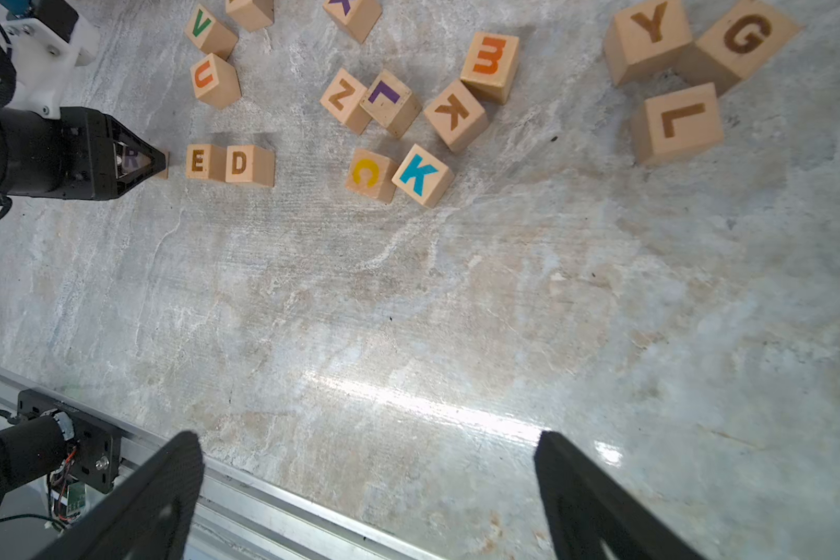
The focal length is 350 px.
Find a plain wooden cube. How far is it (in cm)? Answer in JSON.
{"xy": [353, 7], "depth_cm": 26.3}
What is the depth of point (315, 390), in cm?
30.6
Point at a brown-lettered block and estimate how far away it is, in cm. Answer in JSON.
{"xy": [753, 31], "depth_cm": 17.6}
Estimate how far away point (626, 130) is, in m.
0.221
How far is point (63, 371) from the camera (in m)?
0.447
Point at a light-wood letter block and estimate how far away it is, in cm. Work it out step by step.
Position in the image: (391, 103)
Edge pixels: (370, 86), (412, 122)
Apparent size = sqrt((412 - 370)^2 + (122 - 86)^2) = 55 px
Actual size ≈ 3.9 cm
Distance from the camera = focal length * actual size / apparent size = 350 * 3.9 / 55 = 24.8 cm
